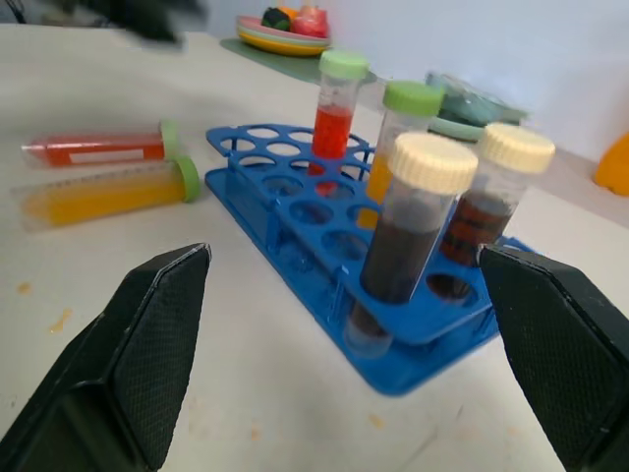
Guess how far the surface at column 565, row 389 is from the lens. Roughly 67mm.
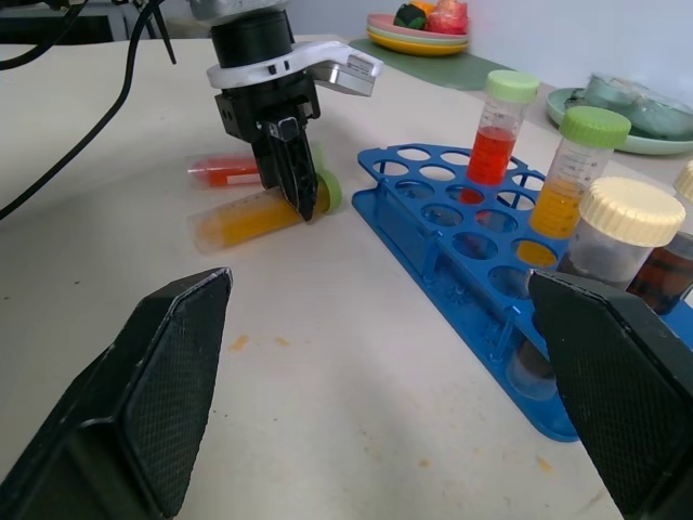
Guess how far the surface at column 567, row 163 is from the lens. Roughly 238mm.
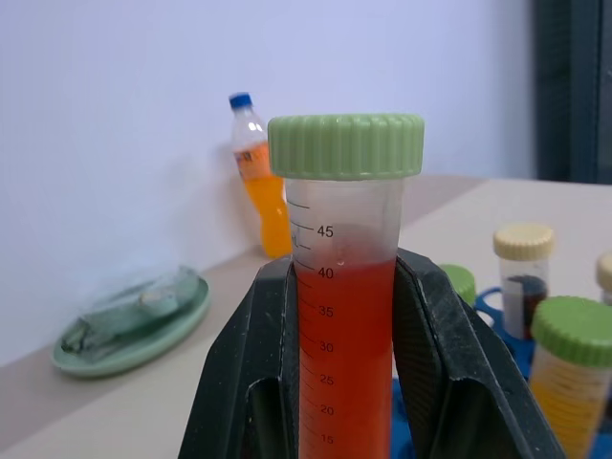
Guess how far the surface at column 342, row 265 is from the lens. Roughly 79mm.
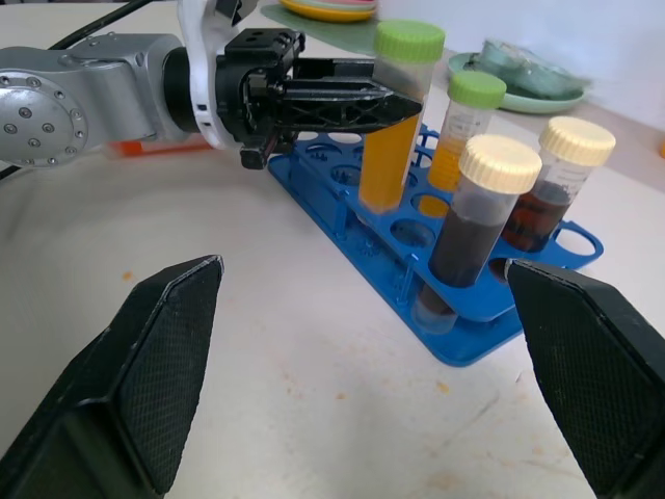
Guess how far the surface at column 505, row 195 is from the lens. Roughly 179mm.
